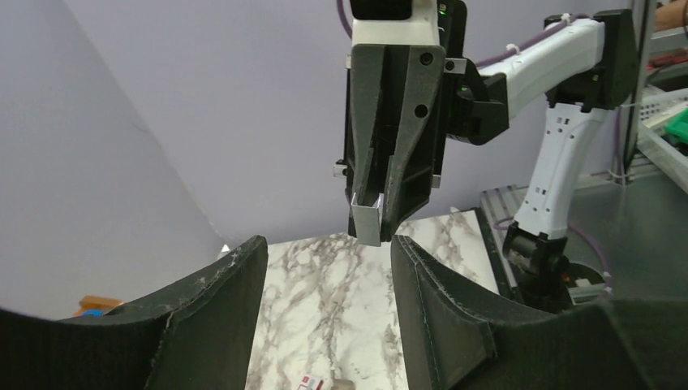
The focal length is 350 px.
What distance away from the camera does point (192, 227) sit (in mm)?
949

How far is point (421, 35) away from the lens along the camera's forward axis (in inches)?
8.60

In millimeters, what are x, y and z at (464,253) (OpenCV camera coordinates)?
(250, 117, 749)

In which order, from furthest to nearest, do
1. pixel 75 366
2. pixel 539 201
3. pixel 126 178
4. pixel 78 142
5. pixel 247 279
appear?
1. pixel 126 178
2. pixel 78 142
3. pixel 539 201
4. pixel 247 279
5. pixel 75 366

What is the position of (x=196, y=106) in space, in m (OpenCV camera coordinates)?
(-0.351, -0.217, 0.816)

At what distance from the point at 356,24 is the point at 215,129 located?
703 mm

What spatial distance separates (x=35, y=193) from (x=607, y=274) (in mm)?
987

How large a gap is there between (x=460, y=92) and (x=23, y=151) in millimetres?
698

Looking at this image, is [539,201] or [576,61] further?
[539,201]

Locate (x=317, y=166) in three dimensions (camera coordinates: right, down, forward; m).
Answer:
(-0.074, -0.080, 0.881)

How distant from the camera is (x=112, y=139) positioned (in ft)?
2.48

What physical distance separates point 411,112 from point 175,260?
0.83m

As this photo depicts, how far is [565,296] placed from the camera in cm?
57.3

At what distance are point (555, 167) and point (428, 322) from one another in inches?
19.44

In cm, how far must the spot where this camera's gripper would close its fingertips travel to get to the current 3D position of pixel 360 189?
5.1

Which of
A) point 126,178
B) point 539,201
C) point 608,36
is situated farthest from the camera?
point 126,178

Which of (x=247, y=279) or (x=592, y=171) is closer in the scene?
(x=247, y=279)

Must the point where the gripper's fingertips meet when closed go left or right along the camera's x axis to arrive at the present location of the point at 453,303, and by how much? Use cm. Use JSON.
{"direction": "right", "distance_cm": 3.1}

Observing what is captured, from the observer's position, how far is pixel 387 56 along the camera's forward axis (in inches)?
8.75

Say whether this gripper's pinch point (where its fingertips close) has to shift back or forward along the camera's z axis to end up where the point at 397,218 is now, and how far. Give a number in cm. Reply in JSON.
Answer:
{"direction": "forward", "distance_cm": 4.4}

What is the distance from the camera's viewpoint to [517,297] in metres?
0.63

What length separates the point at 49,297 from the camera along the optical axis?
581 millimetres

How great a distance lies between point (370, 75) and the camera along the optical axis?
21.8 centimetres

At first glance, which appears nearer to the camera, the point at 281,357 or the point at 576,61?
the point at 576,61

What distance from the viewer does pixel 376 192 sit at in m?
0.22

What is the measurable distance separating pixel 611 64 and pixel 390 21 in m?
0.36

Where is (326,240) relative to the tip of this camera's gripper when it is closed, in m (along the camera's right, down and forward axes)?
(-0.047, 0.091, 0.778)
